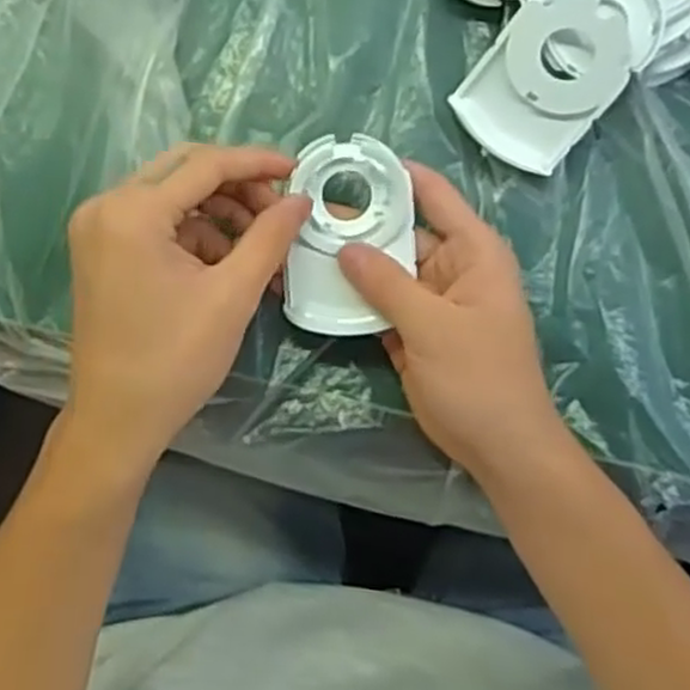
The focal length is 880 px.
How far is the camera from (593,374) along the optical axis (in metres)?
0.413

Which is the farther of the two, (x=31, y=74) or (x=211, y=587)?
(x=211, y=587)

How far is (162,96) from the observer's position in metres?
0.388

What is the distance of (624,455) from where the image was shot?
15.95 inches

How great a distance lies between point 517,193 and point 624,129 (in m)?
0.063

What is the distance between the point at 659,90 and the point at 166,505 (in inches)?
15.25

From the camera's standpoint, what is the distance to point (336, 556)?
65.1 centimetres

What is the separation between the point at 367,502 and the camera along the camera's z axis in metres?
0.449

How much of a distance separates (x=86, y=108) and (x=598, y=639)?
12.51 inches

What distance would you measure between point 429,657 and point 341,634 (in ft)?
0.170

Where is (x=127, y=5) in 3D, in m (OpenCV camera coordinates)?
(-0.099, -0.154, 0.382)

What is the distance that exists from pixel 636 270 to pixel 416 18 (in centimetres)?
15.9

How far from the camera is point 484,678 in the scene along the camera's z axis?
0.509 meters

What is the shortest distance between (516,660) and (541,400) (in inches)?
8.97

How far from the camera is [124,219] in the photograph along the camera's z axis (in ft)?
1.017

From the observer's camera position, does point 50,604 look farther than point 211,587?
No

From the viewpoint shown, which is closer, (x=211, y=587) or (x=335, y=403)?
(x=335, y=403)

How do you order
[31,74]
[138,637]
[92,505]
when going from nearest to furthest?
1. [92,505]
2. [31,74]
3. [138,637]

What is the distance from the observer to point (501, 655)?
531mm

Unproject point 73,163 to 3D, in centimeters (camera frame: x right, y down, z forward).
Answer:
(-12.1, -8.2, 38.5)

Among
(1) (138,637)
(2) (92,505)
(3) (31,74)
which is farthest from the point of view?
(1) (138,637)

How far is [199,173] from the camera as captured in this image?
0.328 meters

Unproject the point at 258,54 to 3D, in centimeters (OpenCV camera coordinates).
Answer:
(-4.1, -13.8, 40.0)
